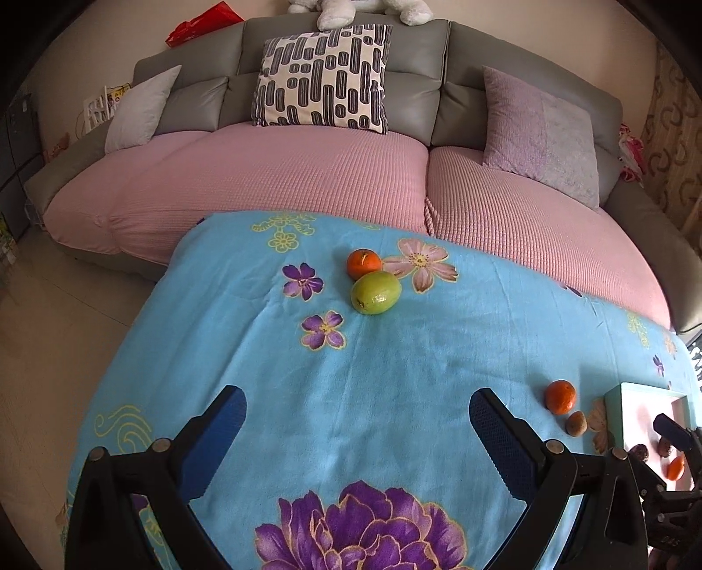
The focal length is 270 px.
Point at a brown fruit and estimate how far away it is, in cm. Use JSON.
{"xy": [574, 422], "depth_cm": 18.5}
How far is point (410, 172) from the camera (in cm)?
51.5
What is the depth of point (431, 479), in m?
0.171
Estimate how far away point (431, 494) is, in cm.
16.3
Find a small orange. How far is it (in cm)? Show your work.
Pixel: (362, 262)
Edges: (346, 269), (378, 255)
Size in pixels = sqrt((378 - 346)**2 + (269 - 255)**2) = 35 px
Physical size ~ 3.5 cm
Distance from the camera = focal length * physical size / size in pixels = 270 * 3.5 / 35 = 27.0 cm
